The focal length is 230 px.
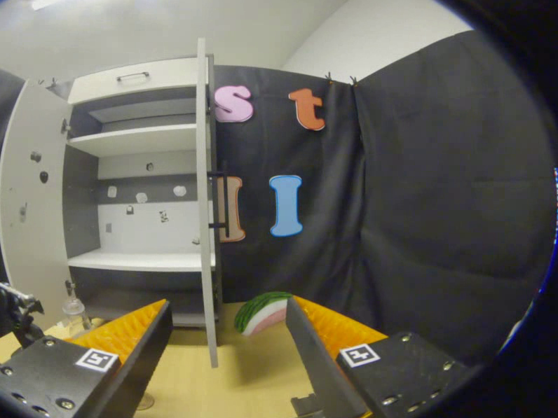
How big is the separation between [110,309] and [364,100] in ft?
5.353

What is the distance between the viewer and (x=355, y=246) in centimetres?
114.7

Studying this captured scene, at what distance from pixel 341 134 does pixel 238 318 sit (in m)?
1.084

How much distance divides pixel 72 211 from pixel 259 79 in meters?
1.076

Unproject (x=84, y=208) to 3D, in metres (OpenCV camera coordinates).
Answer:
(-0.664, -0.004, 0.560)

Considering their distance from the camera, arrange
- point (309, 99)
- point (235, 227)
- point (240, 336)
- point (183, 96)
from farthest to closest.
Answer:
1. point (309, 99)
2. point (235, 227)
3. point (240, 336)
4. point (183, 96)

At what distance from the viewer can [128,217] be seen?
71.0 centimetres

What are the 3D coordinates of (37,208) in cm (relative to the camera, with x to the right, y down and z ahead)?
(-59.5, -0.3, 31.2)

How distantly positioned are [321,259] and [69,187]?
1.120m

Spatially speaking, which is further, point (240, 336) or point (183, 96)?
point (240, 336)

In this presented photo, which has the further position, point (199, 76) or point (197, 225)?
point (197, 225)

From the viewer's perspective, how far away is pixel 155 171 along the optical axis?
74.0 centimetres

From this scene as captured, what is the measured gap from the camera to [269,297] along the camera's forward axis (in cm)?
77.6

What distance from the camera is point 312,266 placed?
3.528 ft

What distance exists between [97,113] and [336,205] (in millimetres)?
1131

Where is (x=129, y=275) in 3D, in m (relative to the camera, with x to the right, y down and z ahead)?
(-0.612, 0.327, 0.748)

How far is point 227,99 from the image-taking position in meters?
0.916

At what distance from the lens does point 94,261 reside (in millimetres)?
490

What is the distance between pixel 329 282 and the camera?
111.5cm

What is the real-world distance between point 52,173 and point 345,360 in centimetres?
74.2

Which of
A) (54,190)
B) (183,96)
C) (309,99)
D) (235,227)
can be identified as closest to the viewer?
(54,190)

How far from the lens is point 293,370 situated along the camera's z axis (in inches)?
20.55
